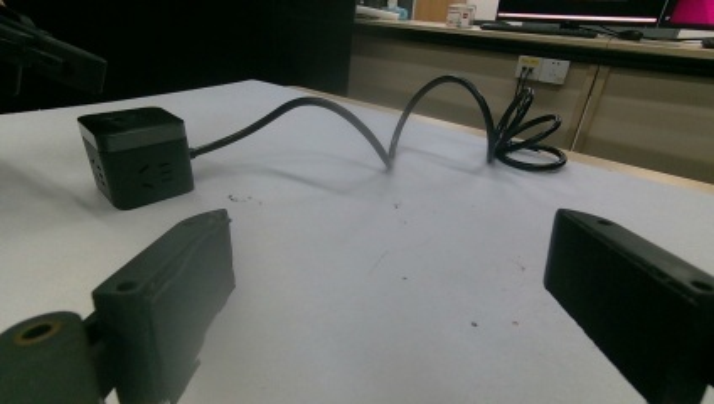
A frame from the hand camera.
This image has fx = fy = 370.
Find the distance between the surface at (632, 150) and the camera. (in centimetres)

126 centimetres

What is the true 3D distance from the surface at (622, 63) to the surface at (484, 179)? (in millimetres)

1243 millimetres

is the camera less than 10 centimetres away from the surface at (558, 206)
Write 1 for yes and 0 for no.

0

